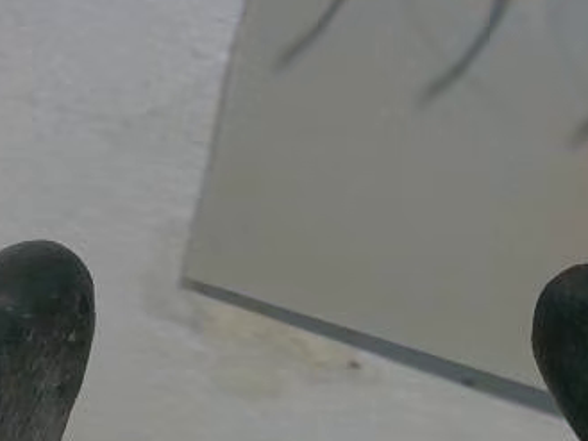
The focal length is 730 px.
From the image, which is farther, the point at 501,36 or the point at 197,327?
the point at 197,327

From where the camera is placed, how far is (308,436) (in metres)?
0.360

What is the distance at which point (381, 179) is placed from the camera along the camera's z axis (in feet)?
1.050

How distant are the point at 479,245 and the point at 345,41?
0.105m

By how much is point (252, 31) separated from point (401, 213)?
10.3 centimetres

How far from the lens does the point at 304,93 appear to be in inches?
12.55

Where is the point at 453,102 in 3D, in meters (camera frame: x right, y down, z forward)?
(0.066, -0.049, 0.306)

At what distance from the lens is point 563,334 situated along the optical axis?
9.8 cm

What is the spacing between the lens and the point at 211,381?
0.364 meters

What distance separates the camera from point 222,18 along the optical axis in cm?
32.0

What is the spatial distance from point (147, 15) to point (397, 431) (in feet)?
0.747

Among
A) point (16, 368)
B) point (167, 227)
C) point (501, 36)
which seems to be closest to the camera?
point (16, 368)

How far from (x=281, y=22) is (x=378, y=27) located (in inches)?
1.64

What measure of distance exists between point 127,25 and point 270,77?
0.072 meters

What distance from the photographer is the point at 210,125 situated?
1.091 ft

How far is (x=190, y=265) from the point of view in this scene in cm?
35.1

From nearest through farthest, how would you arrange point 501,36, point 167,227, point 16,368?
point 16,368 → point 501,36 → point 167,227

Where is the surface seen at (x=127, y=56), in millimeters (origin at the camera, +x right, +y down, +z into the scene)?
(-77, -76, 333)

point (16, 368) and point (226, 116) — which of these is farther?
point (226, 116)

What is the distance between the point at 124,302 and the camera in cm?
36.4

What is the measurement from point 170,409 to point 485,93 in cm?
22.0

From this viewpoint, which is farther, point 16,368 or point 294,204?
point 294,204

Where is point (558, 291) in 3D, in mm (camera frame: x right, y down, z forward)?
(36, 10, 100)
